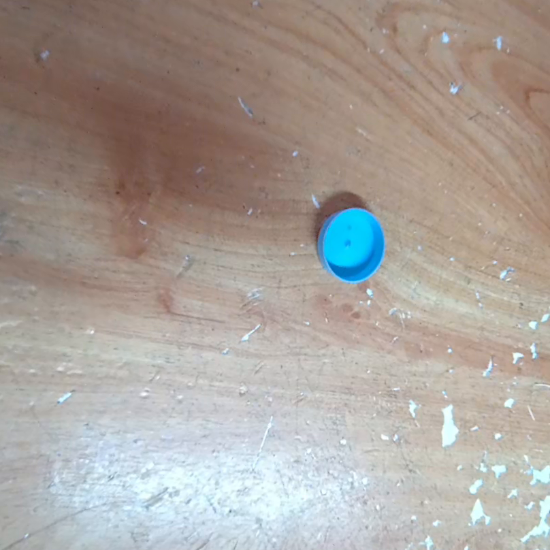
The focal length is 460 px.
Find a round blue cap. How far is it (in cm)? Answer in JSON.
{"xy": [350, 244], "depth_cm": 18.1}
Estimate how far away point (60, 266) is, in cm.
14.7
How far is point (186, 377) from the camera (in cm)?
16.9
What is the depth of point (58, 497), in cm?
16.1
